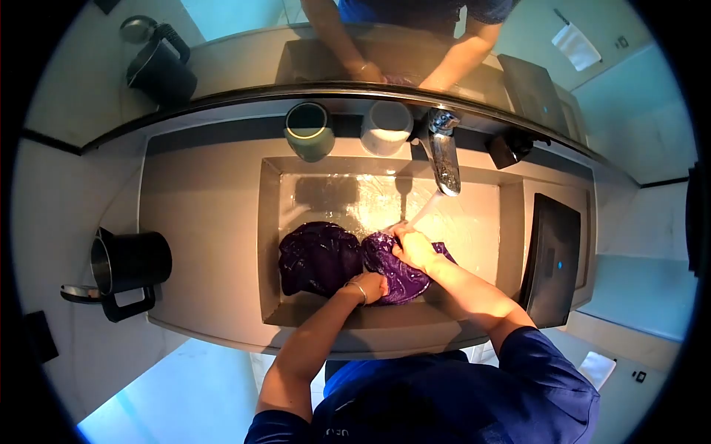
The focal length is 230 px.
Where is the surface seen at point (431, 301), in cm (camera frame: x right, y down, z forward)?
(18.8, 20.9, 53.1)

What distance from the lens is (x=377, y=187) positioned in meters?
0.547

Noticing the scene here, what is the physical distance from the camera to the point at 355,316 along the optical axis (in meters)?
0.463

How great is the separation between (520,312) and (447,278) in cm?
16.4

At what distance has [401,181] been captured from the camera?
552mm

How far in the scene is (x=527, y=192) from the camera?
45.6cm

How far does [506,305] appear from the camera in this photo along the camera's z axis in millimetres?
296

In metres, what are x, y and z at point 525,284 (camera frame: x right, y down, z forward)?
(0.414, 0.161, 0.432)

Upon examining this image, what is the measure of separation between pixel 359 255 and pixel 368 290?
113 millimetres

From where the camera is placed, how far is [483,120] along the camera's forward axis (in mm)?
407

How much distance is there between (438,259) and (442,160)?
0.718ft

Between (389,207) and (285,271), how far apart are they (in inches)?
11.59

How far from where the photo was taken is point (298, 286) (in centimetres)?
51.1

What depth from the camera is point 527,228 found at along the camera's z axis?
452mm

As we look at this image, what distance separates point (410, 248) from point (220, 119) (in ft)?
1.569

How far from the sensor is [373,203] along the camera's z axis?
0.544 m

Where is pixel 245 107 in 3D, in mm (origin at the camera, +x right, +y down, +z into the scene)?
(-206, -207, 346)
